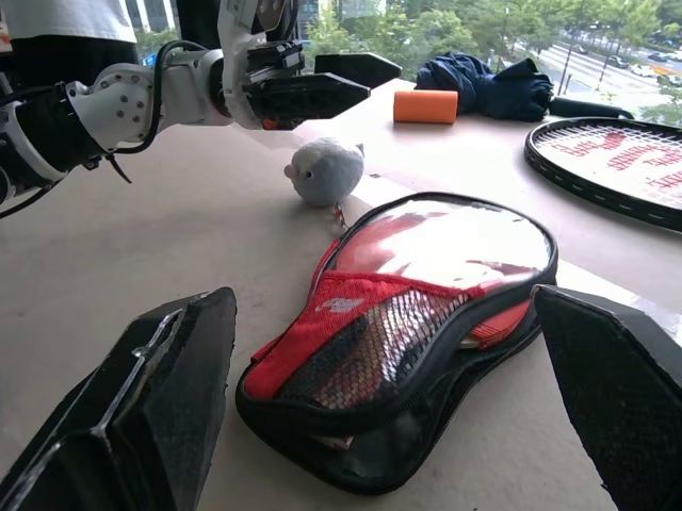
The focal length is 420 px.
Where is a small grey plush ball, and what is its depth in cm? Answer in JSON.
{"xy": [326, 171], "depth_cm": 38.3}
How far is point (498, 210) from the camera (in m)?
0.33
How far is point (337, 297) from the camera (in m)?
0.25
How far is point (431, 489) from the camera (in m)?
0.19
